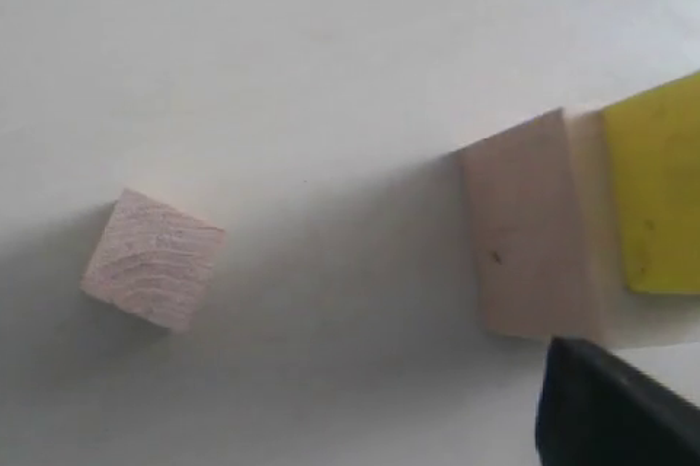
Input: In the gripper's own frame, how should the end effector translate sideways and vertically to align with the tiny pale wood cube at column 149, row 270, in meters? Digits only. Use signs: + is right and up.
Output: (-0.039, -0.035)
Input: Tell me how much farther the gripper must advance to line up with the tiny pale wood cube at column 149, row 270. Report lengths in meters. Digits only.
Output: 0.113
